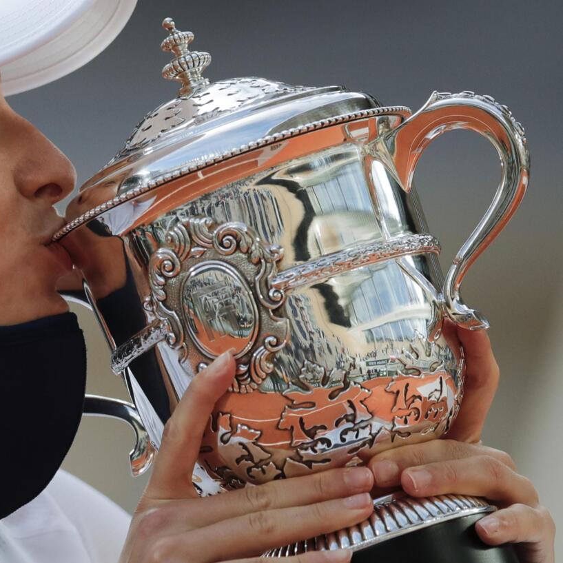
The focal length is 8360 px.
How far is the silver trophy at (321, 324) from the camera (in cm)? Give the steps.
Endpoints: (291, 84), (291, 556)
True size ≈ 22.1 cm
Apparent size = 556 − 84 = 472 px
Distance from the camera = focal length × true size / apparent size = 8360 × 22.1 / 472 = 391.4 cm
